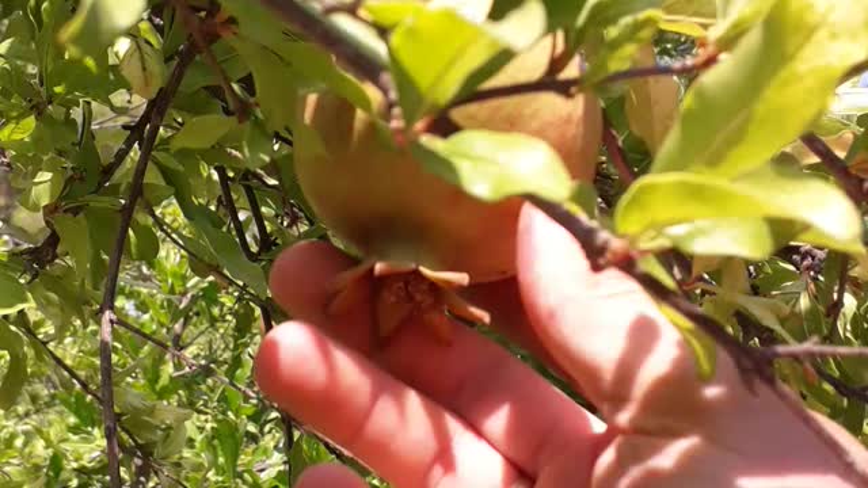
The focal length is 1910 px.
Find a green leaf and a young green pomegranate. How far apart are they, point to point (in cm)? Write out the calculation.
Green leaf: pixel (742, 202), depth: about 36.3 cm
Young green pomegranate: pixel (425, 205), depth: about 46.3 cm
Difference in the image plane: about 6.1 cm
Depth difference = 46.3 - 36.3 = 10.0 cm
Total distance = sqrt(difference in the image plane^2 + depth difference^2) = sqrt(6.1^2 + 10.0^2) = 11.7 cm
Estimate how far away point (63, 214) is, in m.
0.624
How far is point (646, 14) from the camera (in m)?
0.427
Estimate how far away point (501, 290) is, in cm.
54.9
